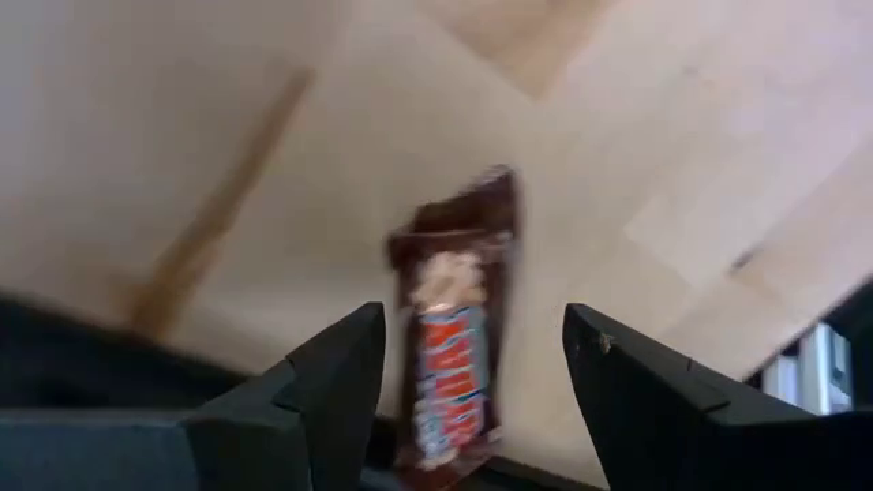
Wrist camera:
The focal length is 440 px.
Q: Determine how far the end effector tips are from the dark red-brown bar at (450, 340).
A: 10mm
